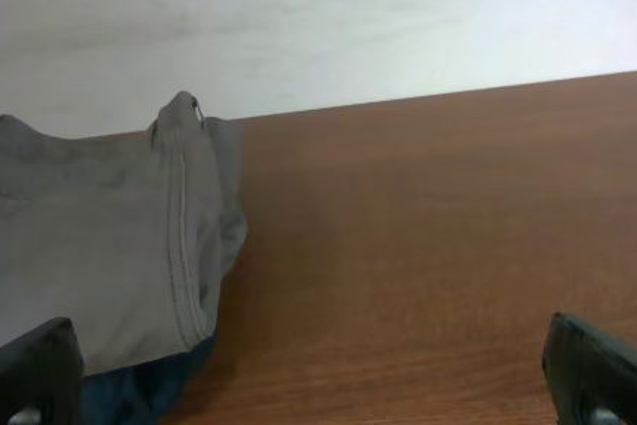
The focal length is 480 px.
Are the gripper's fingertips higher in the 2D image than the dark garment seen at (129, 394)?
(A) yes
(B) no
A

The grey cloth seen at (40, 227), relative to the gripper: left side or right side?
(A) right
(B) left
B

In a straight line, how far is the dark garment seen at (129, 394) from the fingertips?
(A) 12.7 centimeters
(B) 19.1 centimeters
B

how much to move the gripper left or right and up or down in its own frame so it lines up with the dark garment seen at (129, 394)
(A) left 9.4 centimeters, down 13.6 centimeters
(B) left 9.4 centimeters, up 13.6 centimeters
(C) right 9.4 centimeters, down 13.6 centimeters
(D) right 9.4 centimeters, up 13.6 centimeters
A

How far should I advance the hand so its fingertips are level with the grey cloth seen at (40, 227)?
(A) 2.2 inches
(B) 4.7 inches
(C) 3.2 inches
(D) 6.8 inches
D

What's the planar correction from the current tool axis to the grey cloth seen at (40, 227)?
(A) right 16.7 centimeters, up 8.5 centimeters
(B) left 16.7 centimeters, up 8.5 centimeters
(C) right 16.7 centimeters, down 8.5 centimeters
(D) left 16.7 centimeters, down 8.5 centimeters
D

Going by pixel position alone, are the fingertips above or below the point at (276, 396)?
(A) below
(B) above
B

